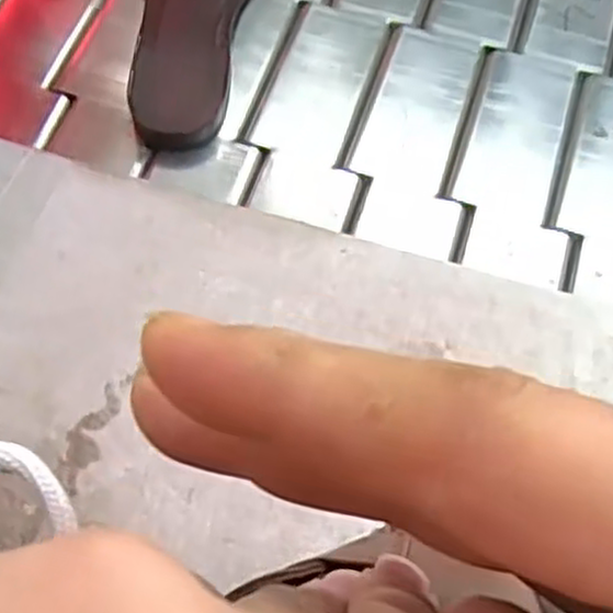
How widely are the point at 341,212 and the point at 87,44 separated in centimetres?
20.8

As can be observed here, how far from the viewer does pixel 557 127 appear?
0.518 metres

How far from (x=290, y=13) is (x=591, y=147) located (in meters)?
0.215

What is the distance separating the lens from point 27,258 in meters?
0.391

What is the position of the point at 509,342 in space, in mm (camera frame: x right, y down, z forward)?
(95, 17, 385)

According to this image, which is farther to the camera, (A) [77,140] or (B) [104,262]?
(A) [77,140]

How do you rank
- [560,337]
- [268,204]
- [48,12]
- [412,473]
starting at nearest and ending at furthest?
[412,473] → [560,337] → [268,204] → [48,12]

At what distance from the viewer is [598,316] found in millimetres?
398

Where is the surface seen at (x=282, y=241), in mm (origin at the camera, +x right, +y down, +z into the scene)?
(-12, -33, 411)

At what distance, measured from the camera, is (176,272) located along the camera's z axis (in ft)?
1.298

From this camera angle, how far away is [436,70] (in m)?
0.533

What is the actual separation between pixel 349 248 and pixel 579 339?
0.387 feet

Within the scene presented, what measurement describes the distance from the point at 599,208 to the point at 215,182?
0.753ft

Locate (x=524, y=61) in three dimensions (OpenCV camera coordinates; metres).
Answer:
(0.142, -0.160, 0.540)

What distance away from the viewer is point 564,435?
0.305ft

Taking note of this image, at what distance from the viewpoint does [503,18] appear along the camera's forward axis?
555 millimetres

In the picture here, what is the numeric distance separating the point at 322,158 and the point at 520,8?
18.5cm

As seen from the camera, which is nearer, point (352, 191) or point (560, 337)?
point (560, 337)

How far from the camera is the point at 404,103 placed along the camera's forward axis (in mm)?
522

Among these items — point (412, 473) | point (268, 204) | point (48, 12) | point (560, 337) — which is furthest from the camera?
point (48, 12)

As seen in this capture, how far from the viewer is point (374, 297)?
1.297ft

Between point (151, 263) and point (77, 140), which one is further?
point (77, 140)

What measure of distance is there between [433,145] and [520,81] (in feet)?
0.255
